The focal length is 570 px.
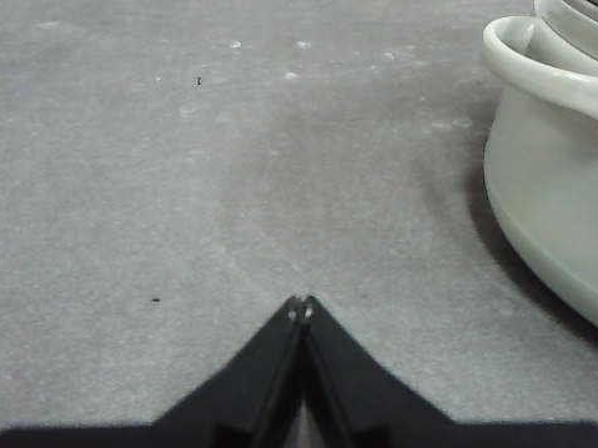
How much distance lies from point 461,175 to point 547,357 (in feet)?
0.47

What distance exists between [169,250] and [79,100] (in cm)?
19.6

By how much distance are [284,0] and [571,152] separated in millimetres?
485

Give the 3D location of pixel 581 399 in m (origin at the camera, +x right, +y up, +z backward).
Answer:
(0.116, -0.072, -0.237)

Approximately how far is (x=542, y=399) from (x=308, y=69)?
340 millimetres

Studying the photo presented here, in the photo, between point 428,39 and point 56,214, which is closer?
point 56,214

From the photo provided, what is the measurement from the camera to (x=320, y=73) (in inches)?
19.03

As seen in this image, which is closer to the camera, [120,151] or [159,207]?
[159,207]

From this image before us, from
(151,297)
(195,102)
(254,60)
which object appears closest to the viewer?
(151,297)

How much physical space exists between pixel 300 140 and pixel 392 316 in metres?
0.17

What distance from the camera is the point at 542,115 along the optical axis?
0.24m

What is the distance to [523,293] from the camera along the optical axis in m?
0.28

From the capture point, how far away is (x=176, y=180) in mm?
351

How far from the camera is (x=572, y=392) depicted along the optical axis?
0.786 feet

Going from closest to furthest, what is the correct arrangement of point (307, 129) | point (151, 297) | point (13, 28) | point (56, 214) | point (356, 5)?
1. point (151, 297)
2. point (56, 214)
3. point (307, 129)
4. point (13, 28)
5. point (356, 5)

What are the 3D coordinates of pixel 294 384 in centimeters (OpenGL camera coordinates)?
(-0.1, -3.2, -11.3)

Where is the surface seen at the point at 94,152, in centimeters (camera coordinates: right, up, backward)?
(-13.5, 4.7, -37.3)

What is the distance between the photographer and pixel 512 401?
23.6 centimetres

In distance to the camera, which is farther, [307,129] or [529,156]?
[307,129]

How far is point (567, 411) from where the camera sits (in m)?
0.23

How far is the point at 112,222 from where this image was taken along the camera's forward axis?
317 millimetres

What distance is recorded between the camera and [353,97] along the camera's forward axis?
448 mm

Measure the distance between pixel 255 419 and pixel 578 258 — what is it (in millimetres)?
198
